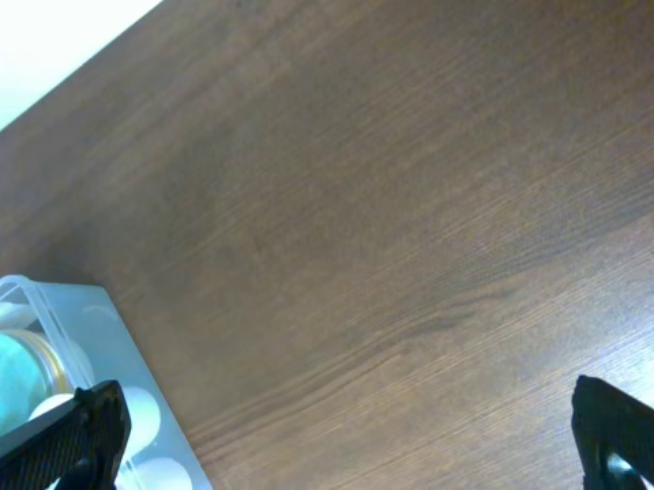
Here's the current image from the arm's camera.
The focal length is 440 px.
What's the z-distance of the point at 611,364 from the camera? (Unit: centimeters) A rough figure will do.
That's 33 cm.
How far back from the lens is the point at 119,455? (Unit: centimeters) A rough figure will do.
I'd say 9 cm.
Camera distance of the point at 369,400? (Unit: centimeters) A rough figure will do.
About 37 cm from the camera.
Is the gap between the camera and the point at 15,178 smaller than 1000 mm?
Yes.
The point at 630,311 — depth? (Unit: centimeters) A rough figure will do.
About 33 cm from the camera.
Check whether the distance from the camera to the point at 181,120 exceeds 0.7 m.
No.
